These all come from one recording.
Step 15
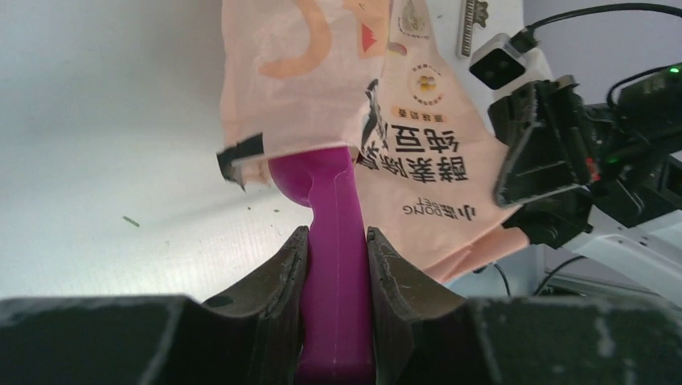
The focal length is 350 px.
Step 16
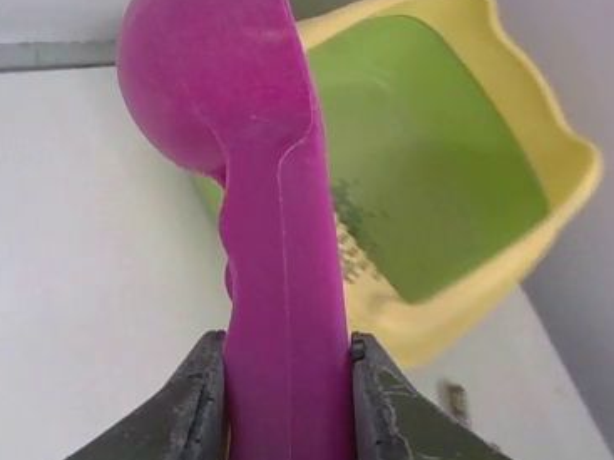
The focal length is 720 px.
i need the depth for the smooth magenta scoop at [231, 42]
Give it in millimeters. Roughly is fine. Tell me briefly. 159 mm or so.
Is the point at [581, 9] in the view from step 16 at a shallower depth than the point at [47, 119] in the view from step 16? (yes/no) no
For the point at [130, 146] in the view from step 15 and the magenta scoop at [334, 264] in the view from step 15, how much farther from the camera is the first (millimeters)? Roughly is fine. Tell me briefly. 116 mm.
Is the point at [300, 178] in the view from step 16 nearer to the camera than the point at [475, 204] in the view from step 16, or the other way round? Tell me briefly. Closer: the point at [300, 178] in the view from step 16
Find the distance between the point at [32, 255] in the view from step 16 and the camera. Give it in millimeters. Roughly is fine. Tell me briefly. Looks like 468 mm.
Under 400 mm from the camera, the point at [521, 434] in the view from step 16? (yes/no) no
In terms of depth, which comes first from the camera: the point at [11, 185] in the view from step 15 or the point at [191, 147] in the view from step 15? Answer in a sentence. The point at [11, 185] in the view from step 15 is in front.
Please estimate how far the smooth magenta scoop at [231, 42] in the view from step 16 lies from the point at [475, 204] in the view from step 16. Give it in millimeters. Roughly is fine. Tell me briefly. About 595 mm.
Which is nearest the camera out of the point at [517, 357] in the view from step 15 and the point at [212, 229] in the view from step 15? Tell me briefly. The point at [517, 357] in the view from step 15.
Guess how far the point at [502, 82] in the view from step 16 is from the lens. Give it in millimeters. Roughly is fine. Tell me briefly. Around 702 mm.
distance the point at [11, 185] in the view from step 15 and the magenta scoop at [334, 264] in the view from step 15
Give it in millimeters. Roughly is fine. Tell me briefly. About 202 mm apart.
